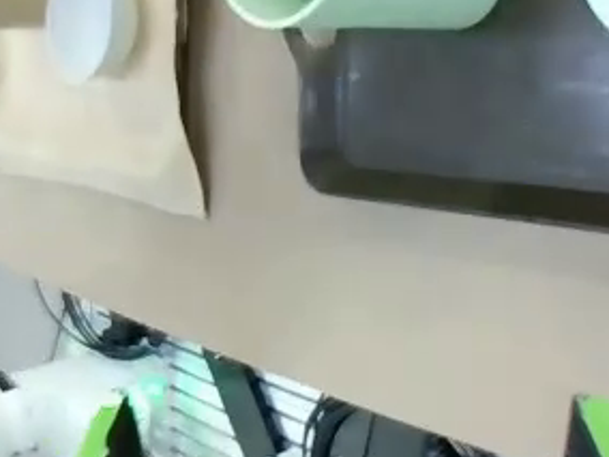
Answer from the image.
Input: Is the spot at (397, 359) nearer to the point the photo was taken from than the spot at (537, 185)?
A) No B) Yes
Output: A
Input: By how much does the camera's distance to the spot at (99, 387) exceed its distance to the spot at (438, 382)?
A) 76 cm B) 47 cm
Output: B
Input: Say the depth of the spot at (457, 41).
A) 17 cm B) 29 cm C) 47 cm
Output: C
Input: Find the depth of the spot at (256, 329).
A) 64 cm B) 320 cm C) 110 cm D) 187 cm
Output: A
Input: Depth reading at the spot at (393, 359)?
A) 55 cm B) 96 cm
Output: A
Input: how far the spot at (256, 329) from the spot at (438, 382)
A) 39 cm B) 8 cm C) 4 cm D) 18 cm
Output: D
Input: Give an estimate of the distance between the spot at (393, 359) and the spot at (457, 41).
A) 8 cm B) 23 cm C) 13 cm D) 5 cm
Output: B
